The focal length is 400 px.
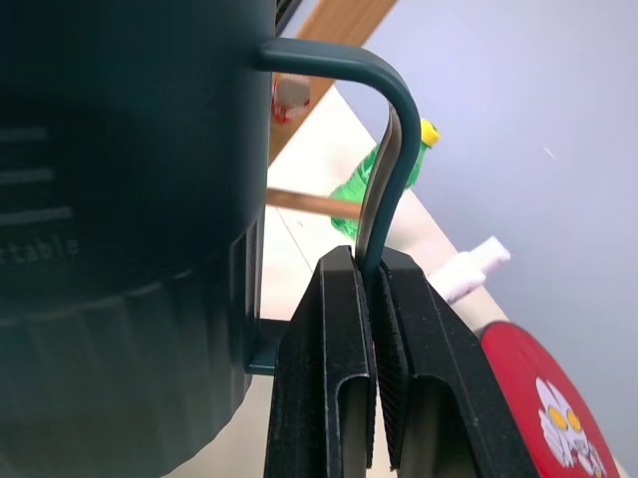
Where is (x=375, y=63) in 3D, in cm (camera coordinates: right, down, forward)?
(1.0, -2.8, 6.2)

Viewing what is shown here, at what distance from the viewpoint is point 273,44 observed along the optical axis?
2.52 inches

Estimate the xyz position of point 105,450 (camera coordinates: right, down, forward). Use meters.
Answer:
(-0.045, 0.046, 0.083)

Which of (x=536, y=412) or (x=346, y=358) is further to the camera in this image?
(x=536, y=412)

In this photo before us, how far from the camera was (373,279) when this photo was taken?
0.081 meters

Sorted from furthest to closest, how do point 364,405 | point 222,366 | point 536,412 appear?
point 536,412, point 222,366, point 364,405

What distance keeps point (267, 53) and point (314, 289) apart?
43 mm

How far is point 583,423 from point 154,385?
451 millimetres

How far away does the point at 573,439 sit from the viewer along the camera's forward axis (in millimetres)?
350

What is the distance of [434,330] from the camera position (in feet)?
0.211

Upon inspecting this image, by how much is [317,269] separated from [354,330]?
0.81 inches

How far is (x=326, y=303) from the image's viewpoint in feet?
0.231

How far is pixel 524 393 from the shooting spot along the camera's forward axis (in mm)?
352

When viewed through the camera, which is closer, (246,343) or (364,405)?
(364,405)

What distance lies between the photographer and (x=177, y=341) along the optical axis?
0.075m

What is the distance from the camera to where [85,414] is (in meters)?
0.072

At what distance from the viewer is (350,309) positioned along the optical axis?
0.069m

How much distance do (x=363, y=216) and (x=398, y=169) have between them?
0.016 m

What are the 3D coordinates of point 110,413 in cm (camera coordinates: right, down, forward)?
(-3.9, 3.4, 7.5)

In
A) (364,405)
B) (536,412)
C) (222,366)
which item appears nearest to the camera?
(364,405)

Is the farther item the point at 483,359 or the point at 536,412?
the point at 536,412
